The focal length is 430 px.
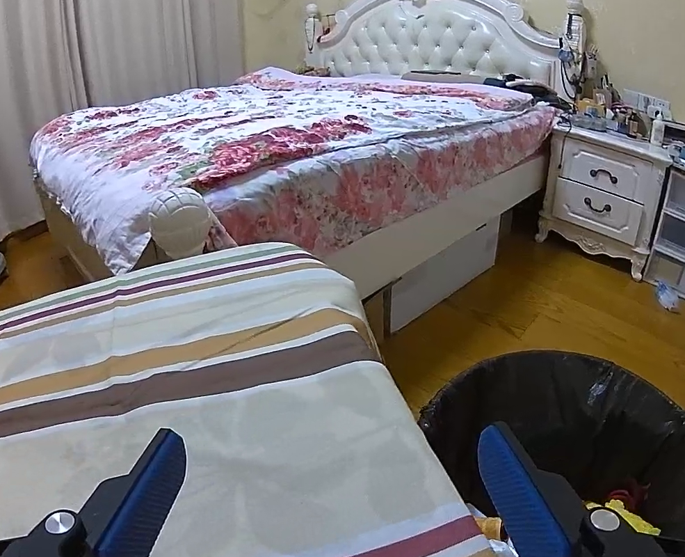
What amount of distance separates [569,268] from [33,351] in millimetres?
1819

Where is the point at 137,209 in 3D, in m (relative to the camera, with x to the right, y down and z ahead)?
(-0.320, -0.114, 0.612)

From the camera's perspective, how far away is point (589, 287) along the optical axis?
1.50 metres

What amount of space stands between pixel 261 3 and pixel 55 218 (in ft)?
7.81

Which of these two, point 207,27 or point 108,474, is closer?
point 108,474

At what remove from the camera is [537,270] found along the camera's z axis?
5.280 ft

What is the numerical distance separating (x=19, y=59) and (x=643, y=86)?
11.171 ft

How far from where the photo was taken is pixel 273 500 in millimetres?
183

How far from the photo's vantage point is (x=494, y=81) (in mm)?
1690

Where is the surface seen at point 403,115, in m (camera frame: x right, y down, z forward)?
(0.160, -0.434, 1.068)

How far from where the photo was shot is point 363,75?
7.828 ft

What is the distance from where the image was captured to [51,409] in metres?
0.23

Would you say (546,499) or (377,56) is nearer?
(546,499)

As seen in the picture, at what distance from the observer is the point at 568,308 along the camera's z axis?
138.7 cm

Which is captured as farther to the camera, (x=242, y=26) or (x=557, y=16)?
(x=242, y=26)

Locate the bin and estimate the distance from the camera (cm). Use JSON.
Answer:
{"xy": [569, 404], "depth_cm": 34.8}

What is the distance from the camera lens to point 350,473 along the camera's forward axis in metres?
0.20

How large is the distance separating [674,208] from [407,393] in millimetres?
1362
